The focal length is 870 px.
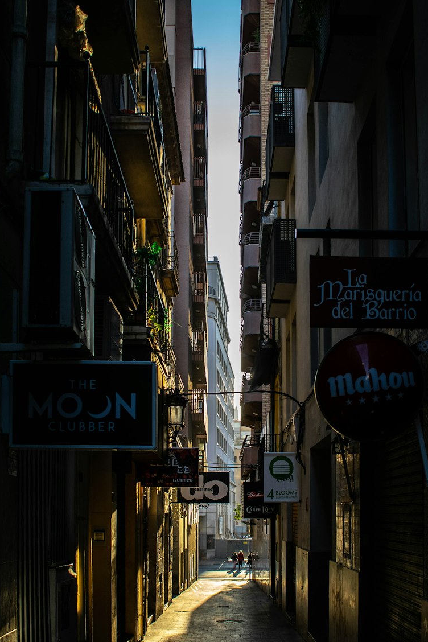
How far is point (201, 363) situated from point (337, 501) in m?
36.5

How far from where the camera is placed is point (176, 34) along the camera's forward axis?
42278 mm

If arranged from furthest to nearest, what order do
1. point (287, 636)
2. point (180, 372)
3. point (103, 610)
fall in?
1. point (180, 372)
2. point (287, 636)
3. point (103, 610)

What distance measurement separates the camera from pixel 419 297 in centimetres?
678

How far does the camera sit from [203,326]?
5247cm

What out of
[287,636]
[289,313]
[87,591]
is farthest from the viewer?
[289,313]

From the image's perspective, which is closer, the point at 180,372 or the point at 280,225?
the point at 280,225

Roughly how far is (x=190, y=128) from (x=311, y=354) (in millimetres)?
30128

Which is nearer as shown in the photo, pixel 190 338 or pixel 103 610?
pixel 103 610

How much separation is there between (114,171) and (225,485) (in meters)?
16.6

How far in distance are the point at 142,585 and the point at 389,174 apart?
1214 centimetres

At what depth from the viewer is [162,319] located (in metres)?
19.2

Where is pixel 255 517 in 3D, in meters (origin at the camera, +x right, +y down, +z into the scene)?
(1.31, 6.24, 27.54)

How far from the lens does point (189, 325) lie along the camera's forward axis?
139 feet

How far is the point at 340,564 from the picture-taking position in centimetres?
1163

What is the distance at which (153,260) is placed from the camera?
596 inches

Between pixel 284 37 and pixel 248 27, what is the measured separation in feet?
78.5

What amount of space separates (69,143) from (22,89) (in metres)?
3.40

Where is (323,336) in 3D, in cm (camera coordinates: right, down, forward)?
(189, 27, 1497)

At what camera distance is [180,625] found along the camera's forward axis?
20787mm

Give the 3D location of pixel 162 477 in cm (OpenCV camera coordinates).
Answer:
(-113, 343, 1895)

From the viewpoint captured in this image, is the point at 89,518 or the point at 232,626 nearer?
the point at 89,518

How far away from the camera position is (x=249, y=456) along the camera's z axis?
39.2 meters
